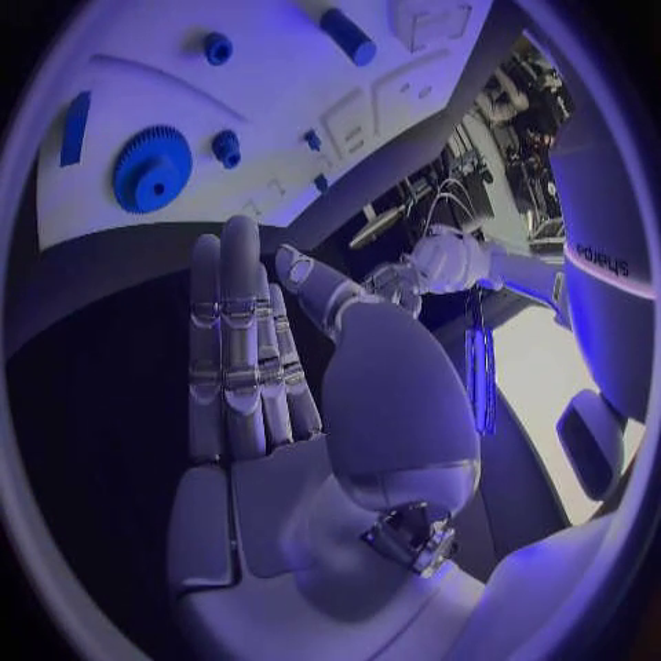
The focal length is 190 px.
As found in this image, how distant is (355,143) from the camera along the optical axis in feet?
0.73

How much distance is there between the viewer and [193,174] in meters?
0.12

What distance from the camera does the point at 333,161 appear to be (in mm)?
248

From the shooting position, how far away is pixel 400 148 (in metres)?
0.31

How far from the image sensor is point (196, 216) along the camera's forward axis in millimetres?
165

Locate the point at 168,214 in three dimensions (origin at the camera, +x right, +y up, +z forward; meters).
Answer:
(-0.153, 0.091, 0.129)

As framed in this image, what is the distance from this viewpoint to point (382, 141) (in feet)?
0.83

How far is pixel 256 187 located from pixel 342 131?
0.12 metres

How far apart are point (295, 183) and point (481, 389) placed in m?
0.84

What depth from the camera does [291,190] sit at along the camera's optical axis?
25.8 cm

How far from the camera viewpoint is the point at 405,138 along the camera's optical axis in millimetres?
280

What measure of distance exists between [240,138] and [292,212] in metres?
0.22

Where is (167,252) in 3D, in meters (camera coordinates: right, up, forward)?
(-0.202, 0.080, 0.179)

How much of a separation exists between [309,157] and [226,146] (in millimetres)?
137

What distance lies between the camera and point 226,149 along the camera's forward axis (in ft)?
0.34

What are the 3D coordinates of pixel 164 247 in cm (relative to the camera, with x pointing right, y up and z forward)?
(-19.5, 8.1, 16.6)
